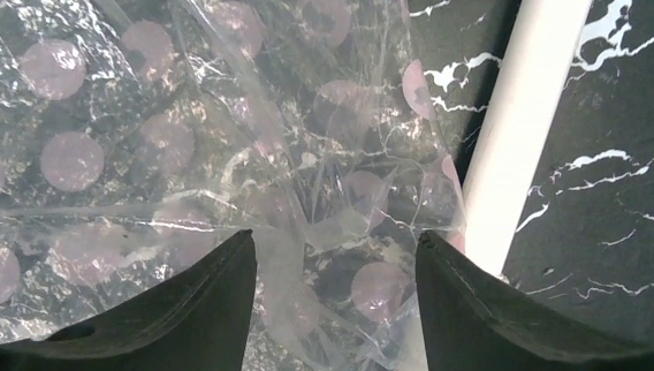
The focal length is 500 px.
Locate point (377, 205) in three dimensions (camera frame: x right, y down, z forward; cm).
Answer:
(2.2, 0.9, 22.3)

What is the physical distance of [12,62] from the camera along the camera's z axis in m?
0.221

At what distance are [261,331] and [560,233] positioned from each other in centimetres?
14.2

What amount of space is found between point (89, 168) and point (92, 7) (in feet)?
0.231

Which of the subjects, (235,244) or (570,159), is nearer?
(235,244)

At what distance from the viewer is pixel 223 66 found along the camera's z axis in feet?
0.715

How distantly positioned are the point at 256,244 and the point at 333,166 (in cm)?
5.0

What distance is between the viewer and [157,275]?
231 millimetres

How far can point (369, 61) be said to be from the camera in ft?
0.706

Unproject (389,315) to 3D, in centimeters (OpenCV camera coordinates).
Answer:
(2.9, 5.9, 22.8)

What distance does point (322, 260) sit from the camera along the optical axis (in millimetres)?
227

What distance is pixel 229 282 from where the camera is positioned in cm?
11.8

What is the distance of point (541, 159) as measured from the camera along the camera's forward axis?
217mm

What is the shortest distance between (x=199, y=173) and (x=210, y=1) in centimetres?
7.5

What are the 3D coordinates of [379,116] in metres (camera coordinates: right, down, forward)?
(0.023, -0.030, 0.218)

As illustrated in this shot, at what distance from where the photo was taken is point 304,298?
0.751 feet

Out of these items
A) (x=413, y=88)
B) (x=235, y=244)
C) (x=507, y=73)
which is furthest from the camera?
(x=413, y=88)

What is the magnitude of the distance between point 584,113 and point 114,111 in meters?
0.207

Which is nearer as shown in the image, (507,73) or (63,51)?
(507,73)

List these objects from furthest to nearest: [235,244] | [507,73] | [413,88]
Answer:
[413,88], [507,73], [235,244]

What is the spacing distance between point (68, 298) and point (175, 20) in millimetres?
133

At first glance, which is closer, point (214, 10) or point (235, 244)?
point (235, 244)

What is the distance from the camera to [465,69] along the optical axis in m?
0.214
